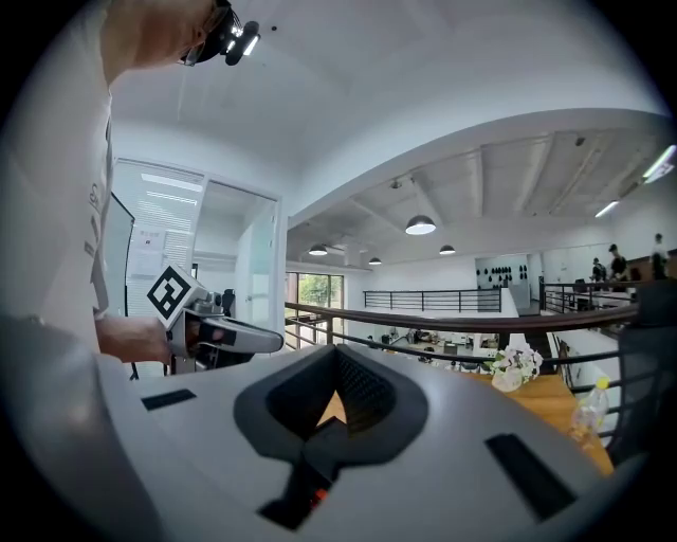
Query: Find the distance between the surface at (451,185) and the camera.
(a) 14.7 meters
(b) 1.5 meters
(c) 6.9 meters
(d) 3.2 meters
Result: d
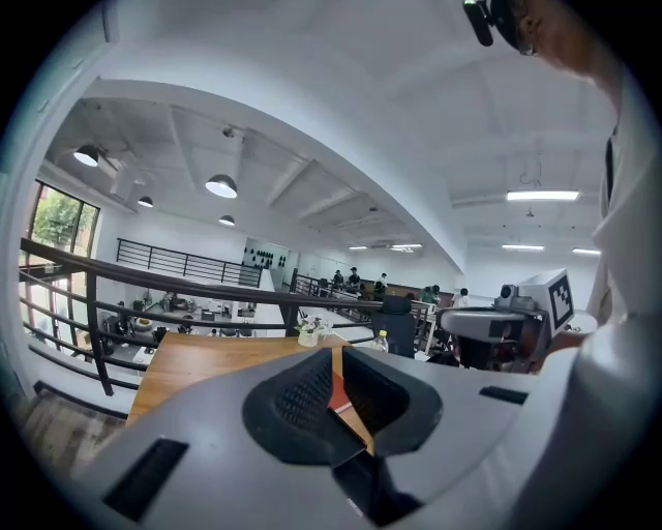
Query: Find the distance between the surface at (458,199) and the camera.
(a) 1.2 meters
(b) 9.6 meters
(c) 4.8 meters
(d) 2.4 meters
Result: d
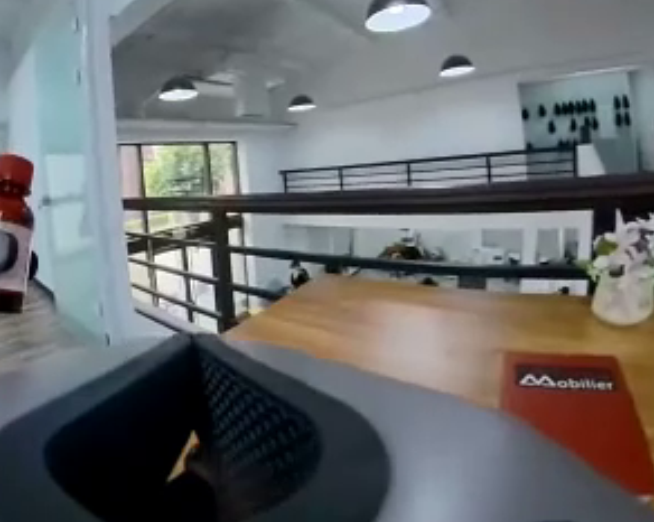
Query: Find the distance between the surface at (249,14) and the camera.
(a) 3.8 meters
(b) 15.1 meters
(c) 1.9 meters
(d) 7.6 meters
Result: a
